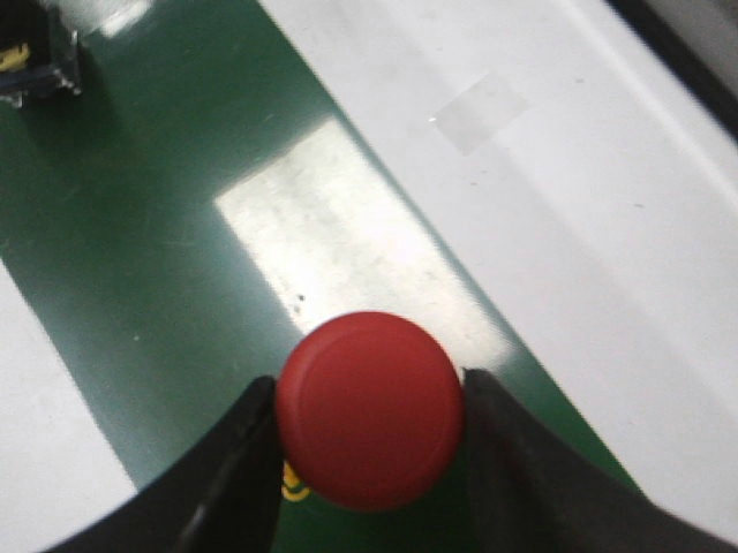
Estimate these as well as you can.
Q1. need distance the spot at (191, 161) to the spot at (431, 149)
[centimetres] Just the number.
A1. 13.3

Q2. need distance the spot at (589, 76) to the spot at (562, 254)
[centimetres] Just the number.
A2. 10.4

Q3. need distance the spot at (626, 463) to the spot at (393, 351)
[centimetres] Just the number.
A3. 20.9

